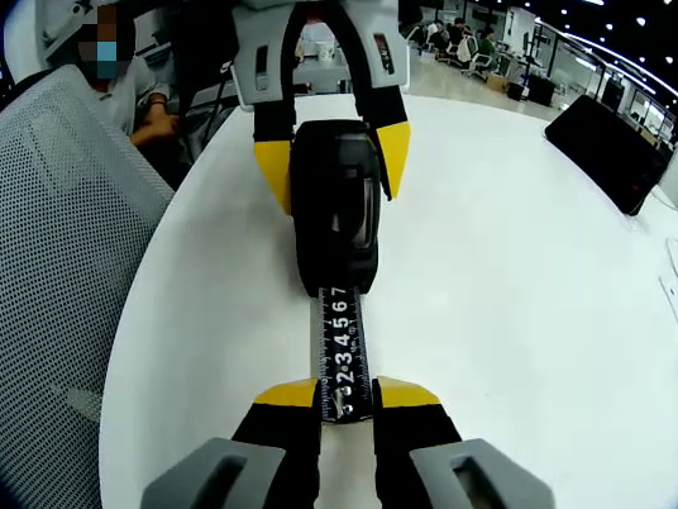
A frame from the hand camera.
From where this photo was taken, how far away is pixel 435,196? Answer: Approximately 0.226 m.
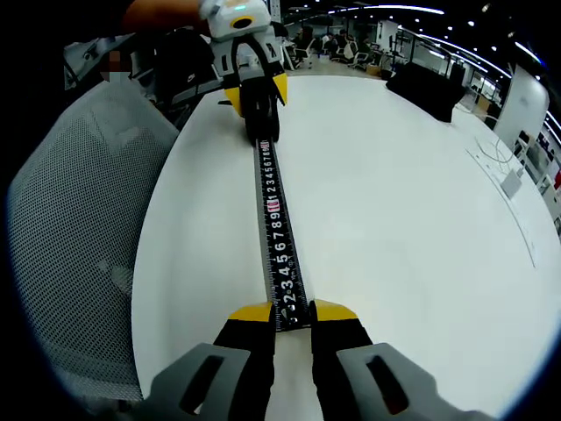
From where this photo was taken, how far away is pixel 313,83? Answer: Approximately 0.418 m.
